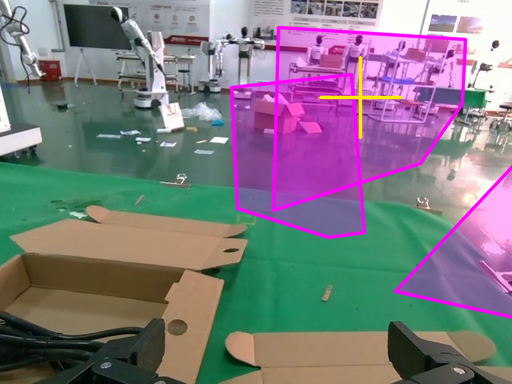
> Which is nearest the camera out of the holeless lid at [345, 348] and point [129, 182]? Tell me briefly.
It's the holeless lid at [345, 348].
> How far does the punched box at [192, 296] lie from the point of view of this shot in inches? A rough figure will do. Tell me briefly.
It's 13 inches away.
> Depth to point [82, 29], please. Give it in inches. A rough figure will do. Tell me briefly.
It's about 205 inches away.
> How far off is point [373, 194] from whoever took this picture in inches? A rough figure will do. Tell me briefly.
It's roughly 101 inches from the lens.
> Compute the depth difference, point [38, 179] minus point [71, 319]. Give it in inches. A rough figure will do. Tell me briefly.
Point [38, 179] sits 14 inches further back.
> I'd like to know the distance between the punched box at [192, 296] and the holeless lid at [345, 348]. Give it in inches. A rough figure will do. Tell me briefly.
Roughly 7 inches in a straight line.
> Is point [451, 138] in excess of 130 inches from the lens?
Yes.
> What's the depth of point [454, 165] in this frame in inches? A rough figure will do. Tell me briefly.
Close to 129 inches.
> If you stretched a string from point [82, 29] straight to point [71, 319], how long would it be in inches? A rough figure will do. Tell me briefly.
Best guess: 248 inches.
